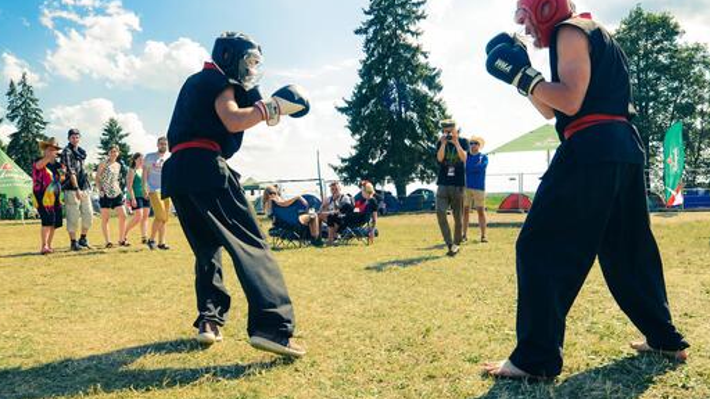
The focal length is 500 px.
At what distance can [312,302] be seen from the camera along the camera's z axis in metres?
5.29

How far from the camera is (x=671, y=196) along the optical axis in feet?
66.1

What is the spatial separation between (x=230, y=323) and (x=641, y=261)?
10.8 feet

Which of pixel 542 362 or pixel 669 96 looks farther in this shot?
pixel 669 96

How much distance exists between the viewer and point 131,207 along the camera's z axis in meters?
14.3

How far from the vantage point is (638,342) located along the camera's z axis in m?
3.35

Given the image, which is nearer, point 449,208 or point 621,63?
point 621,63

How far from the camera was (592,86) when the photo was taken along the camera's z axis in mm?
2848

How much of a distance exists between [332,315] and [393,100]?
112 feet

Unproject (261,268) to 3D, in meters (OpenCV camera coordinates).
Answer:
(-0.63, 0.47, 3.36)

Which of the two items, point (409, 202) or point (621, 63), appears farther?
point (409, 202)

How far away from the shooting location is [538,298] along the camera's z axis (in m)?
2.71

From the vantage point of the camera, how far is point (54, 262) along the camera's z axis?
862 cm

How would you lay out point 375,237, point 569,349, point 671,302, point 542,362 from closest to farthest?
1. point 542,362
2. point 569,349
3. point 671,302
4. point 375,237

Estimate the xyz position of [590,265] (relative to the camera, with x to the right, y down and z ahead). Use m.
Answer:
(1.31, 0.37, 2.78)

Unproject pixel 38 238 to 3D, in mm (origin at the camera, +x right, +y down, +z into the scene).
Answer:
(-9008, 1147, 14228)

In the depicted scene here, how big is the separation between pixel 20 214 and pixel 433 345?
138ft

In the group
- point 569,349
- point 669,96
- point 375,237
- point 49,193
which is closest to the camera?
point 569,349

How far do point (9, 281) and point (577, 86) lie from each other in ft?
24.0

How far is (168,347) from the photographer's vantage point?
12.5 ft

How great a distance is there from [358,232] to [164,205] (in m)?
4.77

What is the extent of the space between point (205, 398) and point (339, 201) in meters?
9.97

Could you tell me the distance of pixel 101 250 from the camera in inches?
412
